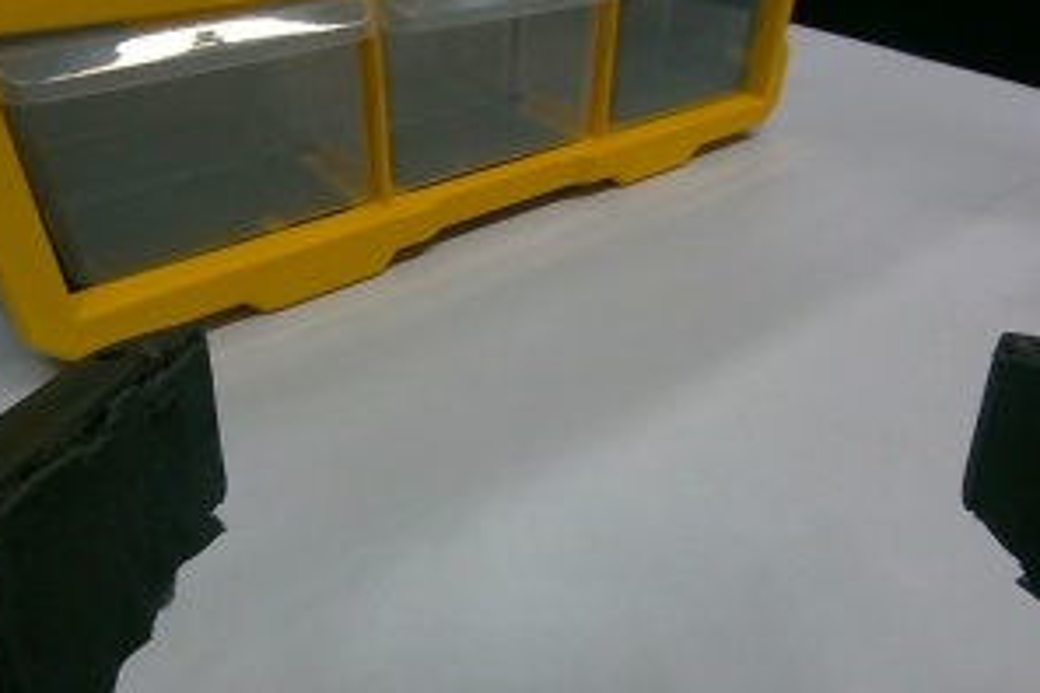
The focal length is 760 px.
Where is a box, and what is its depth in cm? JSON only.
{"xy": [190, 124], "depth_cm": 25.1}
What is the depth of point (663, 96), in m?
0.395
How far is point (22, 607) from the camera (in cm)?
5.9
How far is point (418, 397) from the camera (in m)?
0.255
